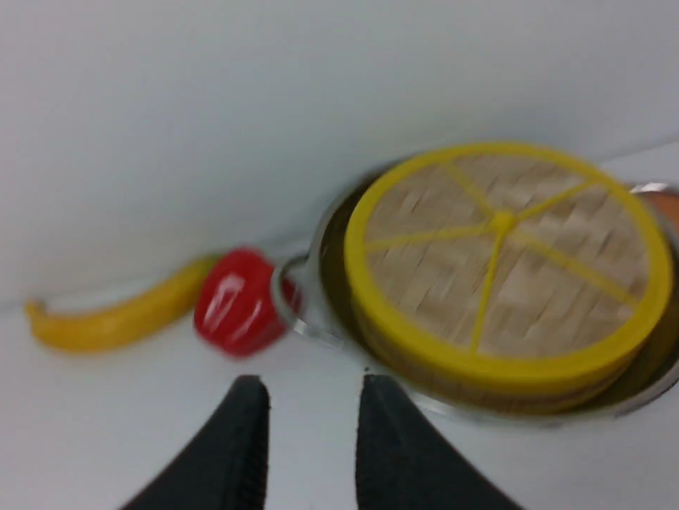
Grasp planning: width of the lid located at (511,264)? Measure in cm.
Answer: 22.8
Give me the range from the camera to the lid located at (511,264). Measure in cm.
Answer: 46.0
